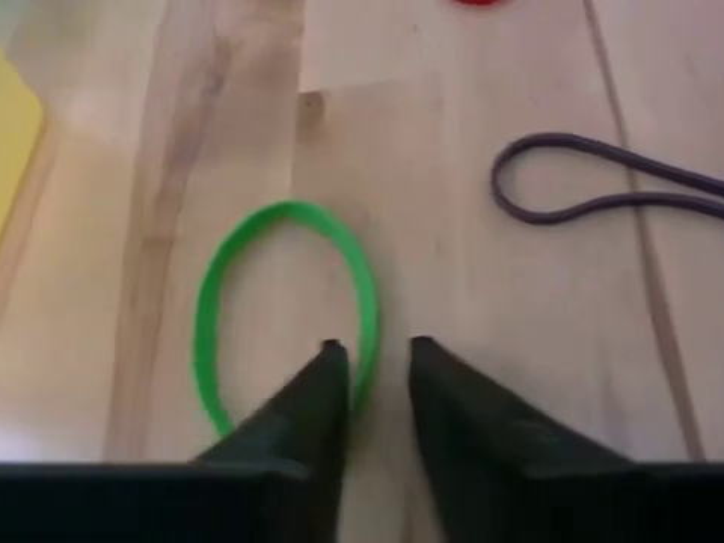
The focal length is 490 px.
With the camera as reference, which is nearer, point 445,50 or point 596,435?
point 596,435

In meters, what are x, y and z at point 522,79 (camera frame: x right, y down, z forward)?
(0.035, -0.042, 0.109)

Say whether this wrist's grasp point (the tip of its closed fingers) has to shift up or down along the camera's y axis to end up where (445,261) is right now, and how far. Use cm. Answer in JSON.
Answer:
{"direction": "up", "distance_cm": 2.2}

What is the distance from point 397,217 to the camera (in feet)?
0.325

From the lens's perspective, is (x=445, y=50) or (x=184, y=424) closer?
(x=184, y=424)

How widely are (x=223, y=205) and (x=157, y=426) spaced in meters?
0.049

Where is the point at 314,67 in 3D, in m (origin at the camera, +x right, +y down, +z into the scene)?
(-0.012, -0.049, 0.116)

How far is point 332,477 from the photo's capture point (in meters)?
0.069

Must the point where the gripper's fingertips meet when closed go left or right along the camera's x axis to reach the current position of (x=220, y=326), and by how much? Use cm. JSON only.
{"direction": "left", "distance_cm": 3.4}

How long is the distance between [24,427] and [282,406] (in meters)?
0.069

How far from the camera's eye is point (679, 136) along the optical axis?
9.6cm

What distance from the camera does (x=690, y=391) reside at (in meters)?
0.079

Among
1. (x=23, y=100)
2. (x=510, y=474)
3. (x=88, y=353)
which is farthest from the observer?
(x=23, y=100)

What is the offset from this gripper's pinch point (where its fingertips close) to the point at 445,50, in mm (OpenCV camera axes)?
(15, -72, 5)

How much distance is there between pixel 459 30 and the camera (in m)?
0.118

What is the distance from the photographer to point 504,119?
104mm

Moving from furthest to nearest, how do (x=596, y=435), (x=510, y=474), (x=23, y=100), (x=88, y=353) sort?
1. (x=23, y=100)
2. (x=88, y=353)
3. (x=596, y=435)
4. (x=510, y=474)

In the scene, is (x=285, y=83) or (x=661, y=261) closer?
(x=661, y=261)

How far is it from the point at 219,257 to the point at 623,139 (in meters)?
0.085

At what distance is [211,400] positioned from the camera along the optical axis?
0.095 meters

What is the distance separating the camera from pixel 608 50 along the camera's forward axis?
4.24 inches

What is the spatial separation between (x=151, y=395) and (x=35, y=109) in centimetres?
9.6

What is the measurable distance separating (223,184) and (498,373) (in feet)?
0.235

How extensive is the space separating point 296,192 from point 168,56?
6.0cm

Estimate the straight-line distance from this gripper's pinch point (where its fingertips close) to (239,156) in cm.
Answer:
5.7

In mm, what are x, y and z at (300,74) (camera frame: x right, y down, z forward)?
(-15, -47, 116)

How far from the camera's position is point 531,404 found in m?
0.083
